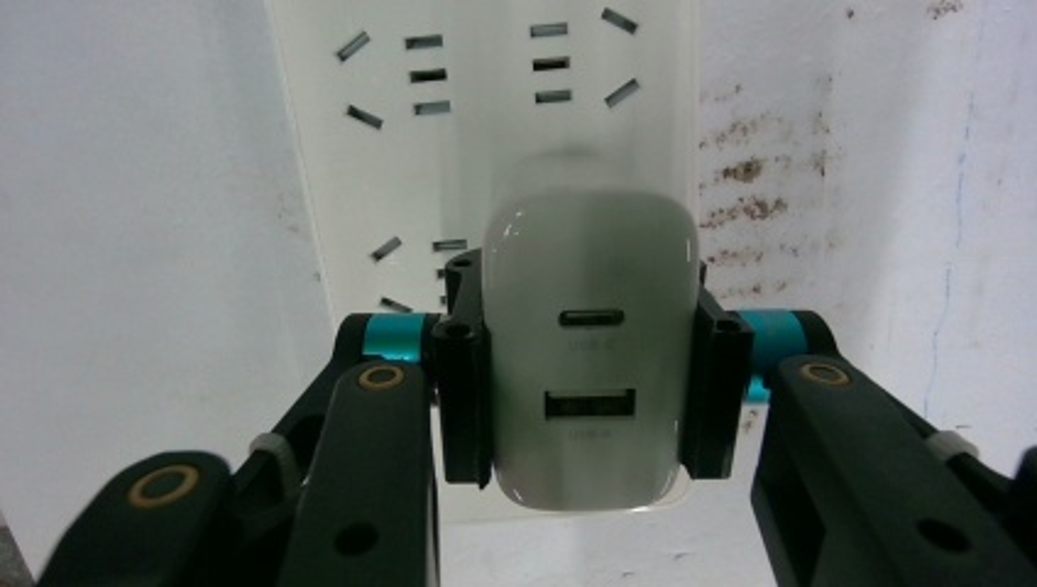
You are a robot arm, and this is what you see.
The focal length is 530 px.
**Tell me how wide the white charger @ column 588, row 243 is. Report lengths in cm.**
3.2 cm

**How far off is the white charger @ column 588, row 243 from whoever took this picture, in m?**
0.081 m

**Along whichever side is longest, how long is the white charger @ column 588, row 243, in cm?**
6.9 cm

